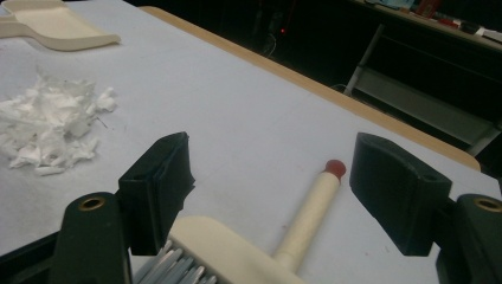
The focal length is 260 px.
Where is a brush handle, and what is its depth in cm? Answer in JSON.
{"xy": [290, 252], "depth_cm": 20.1}
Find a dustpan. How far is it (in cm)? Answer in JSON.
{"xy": [40, 20], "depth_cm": 42.2}
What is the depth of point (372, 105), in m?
1.604
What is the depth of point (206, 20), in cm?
152.1
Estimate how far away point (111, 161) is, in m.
0.237
